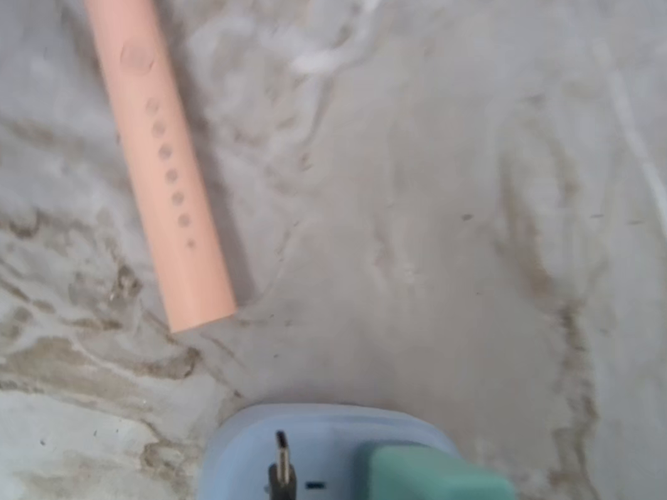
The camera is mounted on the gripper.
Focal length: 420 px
> what is distance of the point at <381, 499> to the camera
[metres] Answer in JSON.
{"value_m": 0.120}
> what is distance of the point at <31, 169> to the camera
[metres] Answer in JSON.
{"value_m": 0.143}
> what is distance of the point at <253, 307> to the camera
[metres] Answer in JSON.
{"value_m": 0.166}
> what is distance of the point at <170, 199> to the camera
[metres] Answer in JSON.
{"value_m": 0.137}
> what is distance of the point at <26, 386> to the camera
[metres] Answer in JSON.
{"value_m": 0.130}
